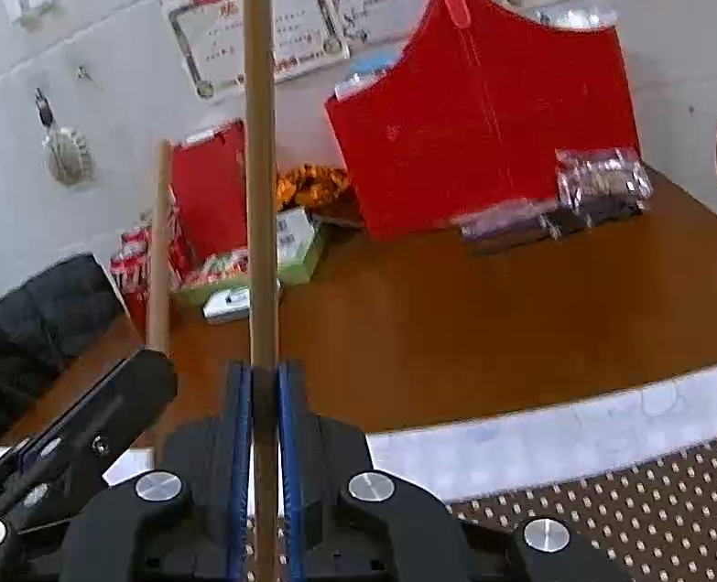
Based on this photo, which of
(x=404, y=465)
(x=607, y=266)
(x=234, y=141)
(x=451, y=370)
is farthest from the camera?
(x=234, y=141)

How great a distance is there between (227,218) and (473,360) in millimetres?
519

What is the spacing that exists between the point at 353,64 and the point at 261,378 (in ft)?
2.768

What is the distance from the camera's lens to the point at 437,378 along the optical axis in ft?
1.544

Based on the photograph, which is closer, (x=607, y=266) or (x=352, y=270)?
(x=607, y=266)

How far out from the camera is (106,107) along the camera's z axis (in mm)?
941

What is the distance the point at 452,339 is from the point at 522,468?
19.1cm

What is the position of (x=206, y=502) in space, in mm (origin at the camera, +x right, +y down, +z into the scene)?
(-22, 32, 79)

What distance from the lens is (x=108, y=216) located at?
104.4 centimetres

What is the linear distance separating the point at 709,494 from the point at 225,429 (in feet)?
1.000

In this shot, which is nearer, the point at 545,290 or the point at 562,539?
the point at 562,539

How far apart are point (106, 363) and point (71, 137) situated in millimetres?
549

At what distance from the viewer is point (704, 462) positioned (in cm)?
29.0

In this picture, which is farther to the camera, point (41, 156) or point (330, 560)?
point (41, 156)

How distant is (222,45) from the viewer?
2.857ft

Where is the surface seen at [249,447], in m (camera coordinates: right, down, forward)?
(-0.018, 0.027, 0.093)

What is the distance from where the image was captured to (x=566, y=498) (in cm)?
31.2

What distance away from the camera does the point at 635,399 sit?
0.358m

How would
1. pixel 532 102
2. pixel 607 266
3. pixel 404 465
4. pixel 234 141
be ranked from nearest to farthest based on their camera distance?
pixel 404 465, pixel 607 266, pixel 532 102, pixel 234 141

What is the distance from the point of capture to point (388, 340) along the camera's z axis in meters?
0.549

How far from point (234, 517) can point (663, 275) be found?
0.516m

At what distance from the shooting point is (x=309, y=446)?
0.307 feet

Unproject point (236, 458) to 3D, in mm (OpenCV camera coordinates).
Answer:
(-19, 28, 89)
